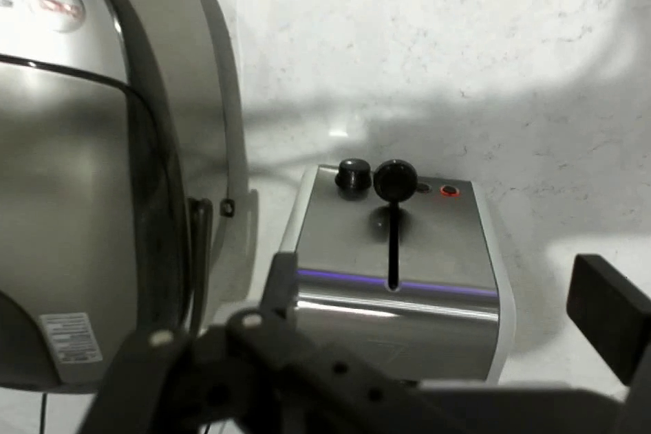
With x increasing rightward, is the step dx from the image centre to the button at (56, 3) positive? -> No
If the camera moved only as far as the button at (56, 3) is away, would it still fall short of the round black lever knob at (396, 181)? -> Yes
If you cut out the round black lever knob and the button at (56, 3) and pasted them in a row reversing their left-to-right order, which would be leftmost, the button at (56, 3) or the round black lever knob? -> The round black lever knob
